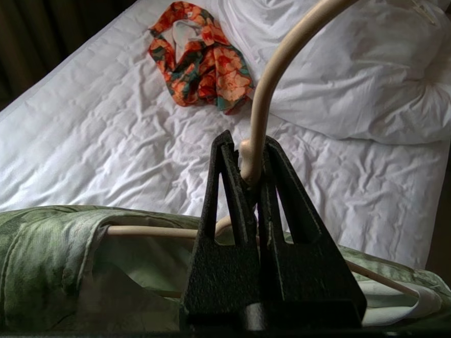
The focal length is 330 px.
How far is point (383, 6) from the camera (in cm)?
83.9
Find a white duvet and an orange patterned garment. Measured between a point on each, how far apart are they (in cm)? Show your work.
White duvet: at (94, 142), depth ≈ 87.9 cm
Orange patterned garment: at (201, 64), depth ≈ 93.0 cm
Gap across the image ≈ 36.0 cm
Depth gap = 93.0 - 87.9 = 5.1 cm
Total distance = sqrt(gap across the image^2 + depth gap^2) = sqrt(36.0^2 + 5.1^2) = 36.4 cm
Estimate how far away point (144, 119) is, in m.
0.94
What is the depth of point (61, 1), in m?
1.53
